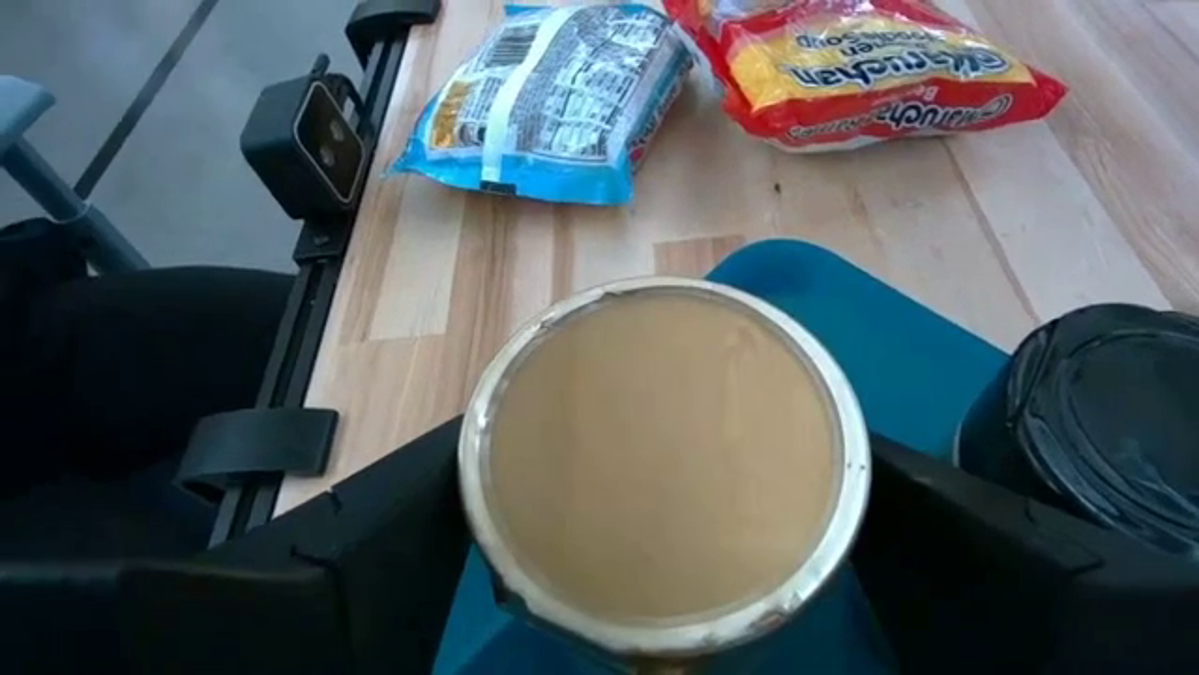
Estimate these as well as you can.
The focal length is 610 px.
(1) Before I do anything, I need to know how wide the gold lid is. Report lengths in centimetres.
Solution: It's about 5.6 centimetres across.
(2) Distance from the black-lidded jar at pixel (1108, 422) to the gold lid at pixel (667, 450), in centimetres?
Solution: Best guess: 6.4 centimetres.
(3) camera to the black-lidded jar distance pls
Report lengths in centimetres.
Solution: 8.7 centimetres from the camera.
